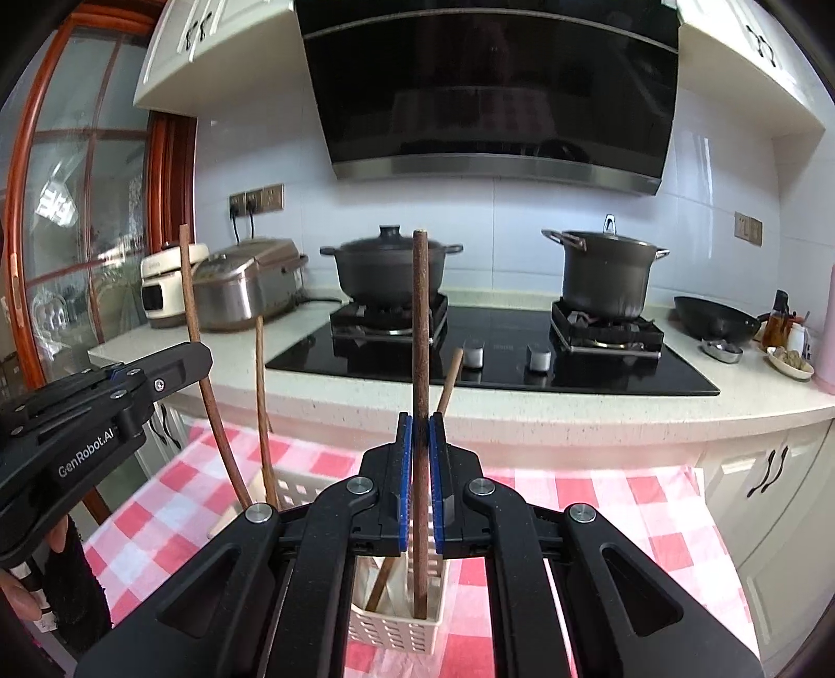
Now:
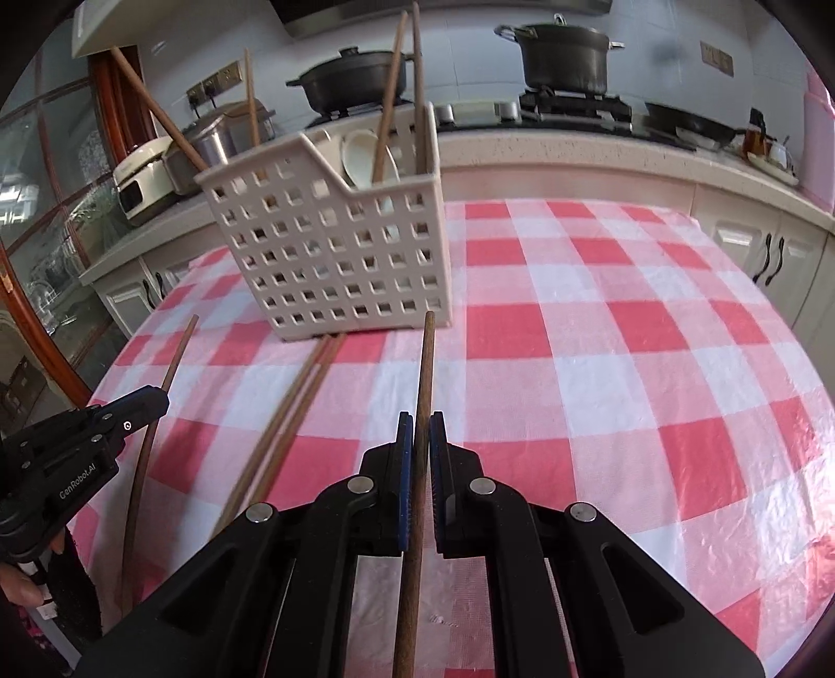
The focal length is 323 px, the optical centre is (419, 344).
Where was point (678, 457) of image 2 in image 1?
out of view
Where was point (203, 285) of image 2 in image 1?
[206, 482]
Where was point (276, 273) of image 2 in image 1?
hidden
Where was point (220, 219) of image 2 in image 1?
hidden
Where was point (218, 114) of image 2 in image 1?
[249, 256]
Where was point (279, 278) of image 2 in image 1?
hidden
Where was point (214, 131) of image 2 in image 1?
[242, 277]
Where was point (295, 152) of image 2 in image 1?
hidden
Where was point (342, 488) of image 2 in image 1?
on the gripper
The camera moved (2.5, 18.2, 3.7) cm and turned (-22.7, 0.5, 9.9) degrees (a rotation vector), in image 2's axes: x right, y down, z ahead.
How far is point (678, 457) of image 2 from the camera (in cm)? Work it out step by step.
In image 1: out of view, so can't triangulate
Estimated depth ≈ 12.5 cm
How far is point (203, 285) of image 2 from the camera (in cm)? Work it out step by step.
In image 1: (206, 482)
Lens distortion: too large to triangulate
Estimated depth ≈ 38.8 cm
